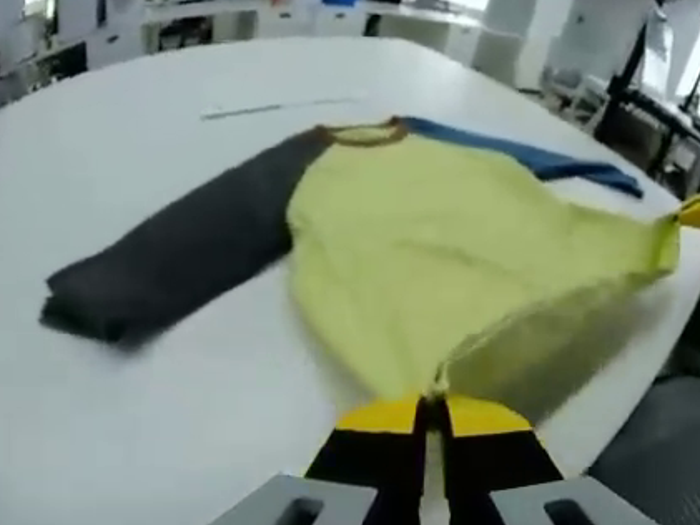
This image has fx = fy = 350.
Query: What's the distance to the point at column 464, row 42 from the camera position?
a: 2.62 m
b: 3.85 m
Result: a
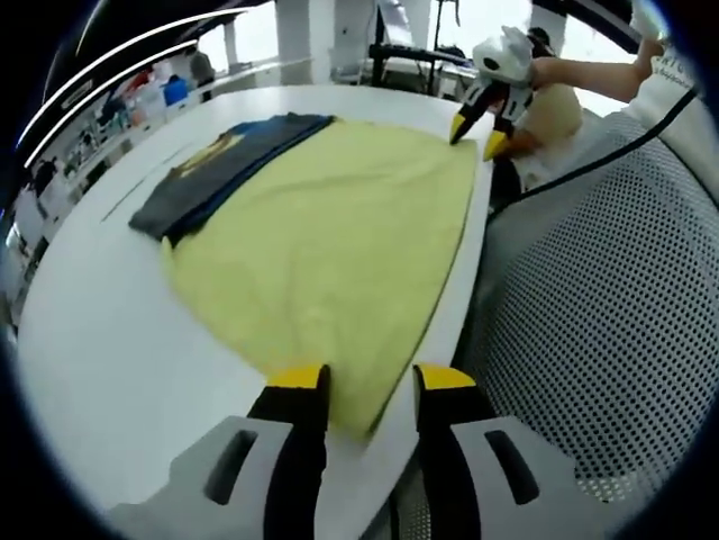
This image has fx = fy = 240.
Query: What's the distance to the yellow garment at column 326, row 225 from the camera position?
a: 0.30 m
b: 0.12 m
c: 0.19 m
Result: c
